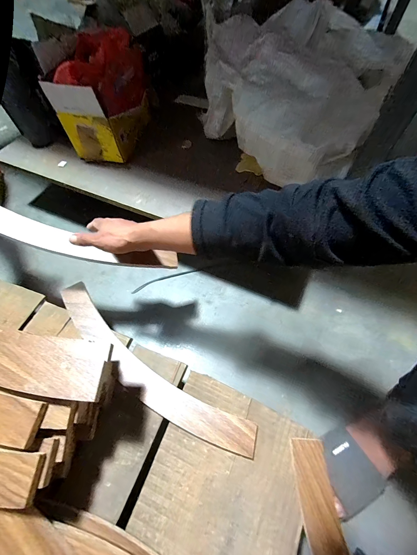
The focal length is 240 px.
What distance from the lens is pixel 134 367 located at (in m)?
0.41

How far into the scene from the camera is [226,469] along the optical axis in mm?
355

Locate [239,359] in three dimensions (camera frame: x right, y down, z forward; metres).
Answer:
(0.070, 0.186, 0.541)

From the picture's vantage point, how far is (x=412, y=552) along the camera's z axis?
1.315 feet

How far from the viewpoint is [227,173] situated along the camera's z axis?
0.69 meters

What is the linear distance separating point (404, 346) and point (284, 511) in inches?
16.69

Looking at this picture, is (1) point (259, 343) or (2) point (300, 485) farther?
(1) point (259, 343)

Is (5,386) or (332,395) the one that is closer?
(5,386)

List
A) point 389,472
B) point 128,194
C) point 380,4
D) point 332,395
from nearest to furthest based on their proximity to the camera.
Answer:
1. point 389,472
2. point 332,395
3. point 128,194
4. point 380,4

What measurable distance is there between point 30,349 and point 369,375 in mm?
624

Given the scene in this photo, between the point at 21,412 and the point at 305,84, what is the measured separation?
2.318 ft

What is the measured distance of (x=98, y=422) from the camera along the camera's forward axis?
0.38 meters

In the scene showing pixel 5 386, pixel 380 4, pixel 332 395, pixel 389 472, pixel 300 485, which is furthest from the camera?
pixel 380 4

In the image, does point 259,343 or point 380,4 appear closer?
point 259,343

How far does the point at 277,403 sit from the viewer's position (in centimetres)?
49.6

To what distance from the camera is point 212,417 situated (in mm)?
376

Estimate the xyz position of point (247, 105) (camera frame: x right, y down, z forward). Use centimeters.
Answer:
(7.7, -34.2, 47.6)

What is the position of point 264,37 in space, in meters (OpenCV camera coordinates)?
(0.118, -0.506, 0.505)

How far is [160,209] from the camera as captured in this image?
0.56m

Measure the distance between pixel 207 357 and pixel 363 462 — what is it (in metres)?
0.32

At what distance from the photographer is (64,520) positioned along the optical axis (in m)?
0.30

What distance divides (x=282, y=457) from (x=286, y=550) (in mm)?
98

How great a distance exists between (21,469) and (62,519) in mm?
113
